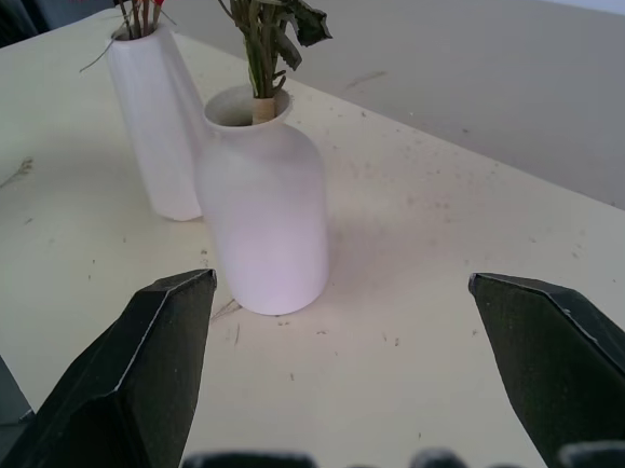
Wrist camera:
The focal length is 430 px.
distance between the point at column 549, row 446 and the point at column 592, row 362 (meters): 0.02
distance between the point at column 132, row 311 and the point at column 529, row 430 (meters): 0.08
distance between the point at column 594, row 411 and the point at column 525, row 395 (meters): 0.02
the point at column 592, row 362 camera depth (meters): 0.06
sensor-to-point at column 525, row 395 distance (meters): 0.08
